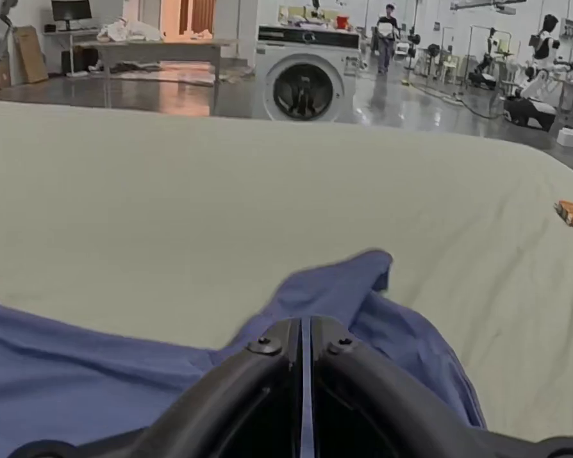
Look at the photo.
Q1. Any idea how far pixel [72, 102] is from pixel [438, 214] (mm)?
A1. Pixel [438, 214] lies at a distance from pixel [72, 102] of about 4174 mm.

Q2. Which of pixel [79, 437] and pixel [93, 303] is the camera farther from?
A2. Depth comparison of pixel [79, 437] and pixel [93, 303]: the farther is pixel [93, 303].

Q3. Does pixel [127, 275] or pixel [60, 307] sit farther from the camera?
A3. Comparing pixel [60, 307] and pixel [127, 275], the more distant object is pixel [127, 275].

Q4. Does the gap between the lens and pixel [438, 214] exceed 900 mm? True or false?
A4. false

Q5. How far does pixel [72, 102] lie from the point of view of this shot (mm)?
A5. Relative to the camera, pixel [72, 102] sits at a depth of 3476 mm.

Q6. Looking at this photo, what's the depth of pixel [556, 138] (mm)?
A6. Along the camera's viewing axis, pixel [556, 138] is 3593 mm out.

